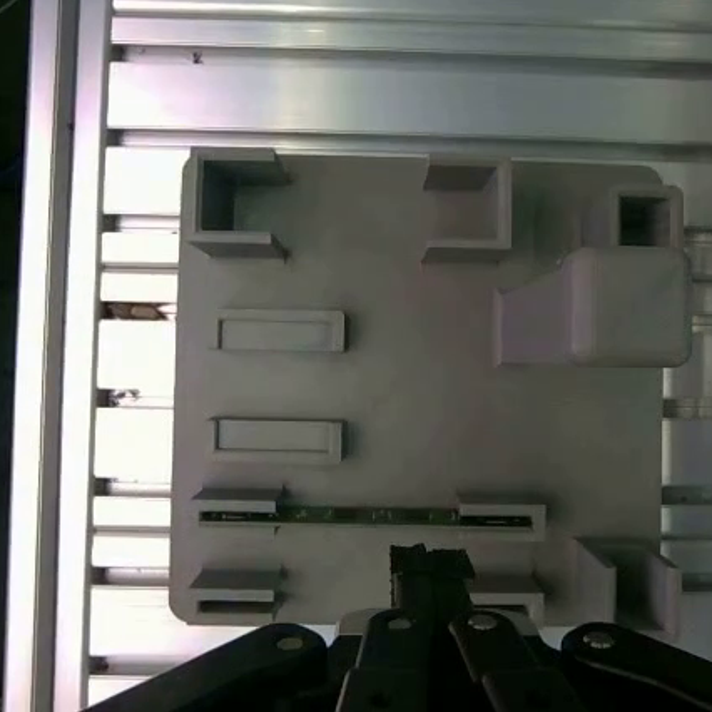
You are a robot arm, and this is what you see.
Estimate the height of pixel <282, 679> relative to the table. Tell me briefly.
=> Pixel <282, 679> is 19.5 cm above the table.
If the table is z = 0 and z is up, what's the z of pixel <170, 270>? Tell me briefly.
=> Relative to the table, the height of pixel <170, 270> is 0.0 cm.
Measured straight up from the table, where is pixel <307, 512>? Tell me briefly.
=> Measured up from the table, pixel <307, 512> is at 1.6 cm.
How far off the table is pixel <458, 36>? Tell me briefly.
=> Pixel <458, 36> is 0.0 cm above the table.
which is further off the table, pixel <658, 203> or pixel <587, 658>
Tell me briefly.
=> Of pixel <658, 203> and pixel <587, 658>, pixel <587, 658> is higher.
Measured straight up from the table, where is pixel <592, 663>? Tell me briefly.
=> Relative to the table, the height of pixel <592, 663> is 19.1 cm.
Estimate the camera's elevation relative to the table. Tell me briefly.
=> The lens's height over the table is 30.2 cm.
